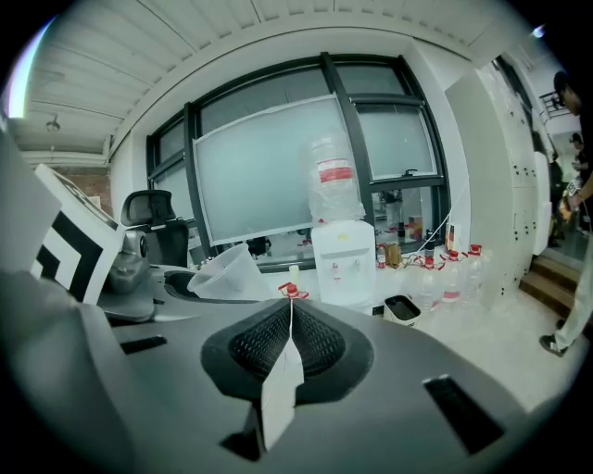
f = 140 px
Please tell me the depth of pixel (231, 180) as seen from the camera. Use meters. 1.295 m
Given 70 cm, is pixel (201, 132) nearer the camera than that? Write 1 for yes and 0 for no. 0
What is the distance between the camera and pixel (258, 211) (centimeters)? 132.6 cm
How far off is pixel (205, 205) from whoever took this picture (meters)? 1.407 m
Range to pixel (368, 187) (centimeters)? 107.0 cm
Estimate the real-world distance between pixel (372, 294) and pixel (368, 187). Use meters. 0.846 m
